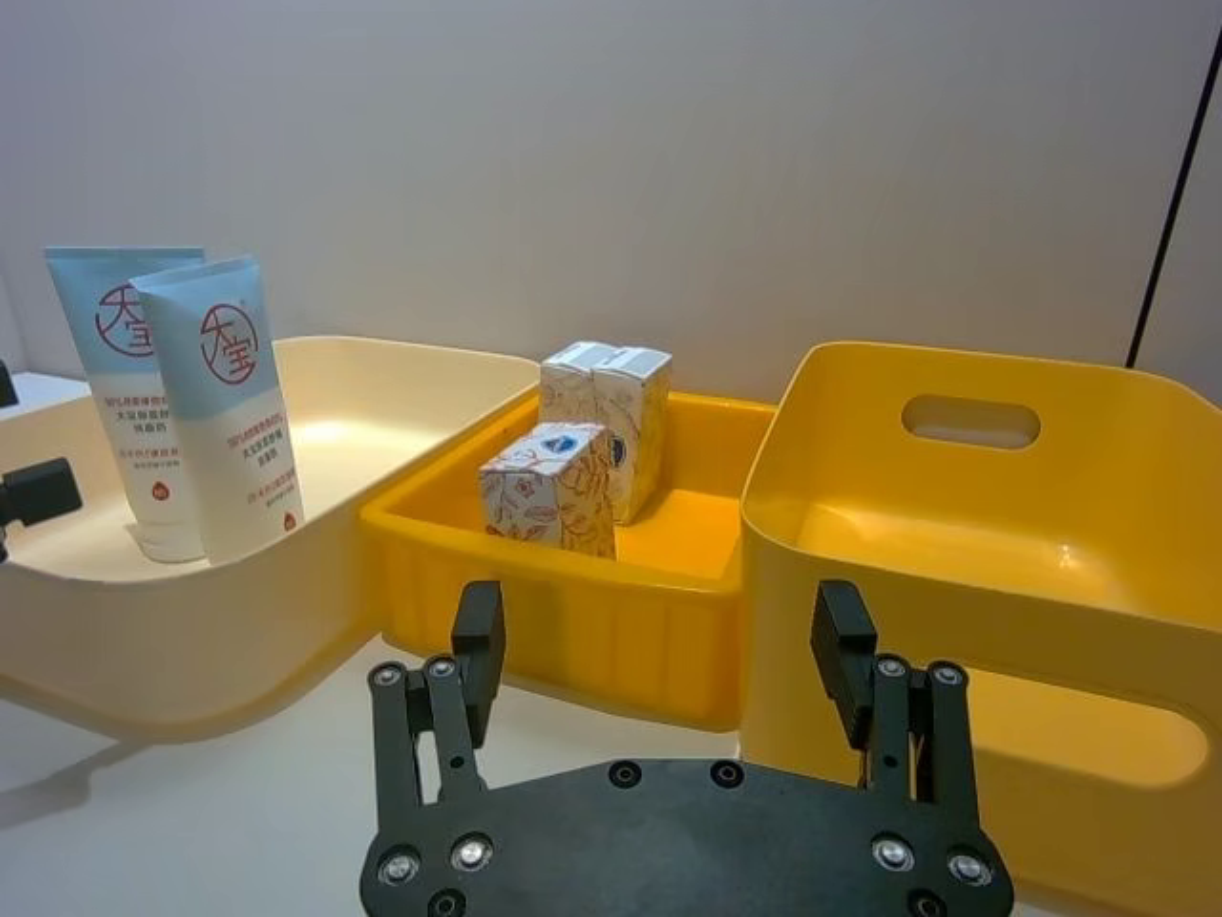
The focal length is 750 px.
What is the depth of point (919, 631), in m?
0.22
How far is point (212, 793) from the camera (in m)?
0.28
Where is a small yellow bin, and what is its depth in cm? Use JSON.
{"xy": [638, 631], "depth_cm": 31.1}
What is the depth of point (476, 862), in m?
0.11
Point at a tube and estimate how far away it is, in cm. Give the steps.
Location: (205, 314)
Edge pixels: (174, 421), (279, 393)
Size in pixels = √((279 − 174)² + (421 − 393)²) = 109 px
Actual size ≈ 5.3 cm
Depth = focal length × actual size / size in pixels = 750 × 5.3 / 109 = 36.5 cm
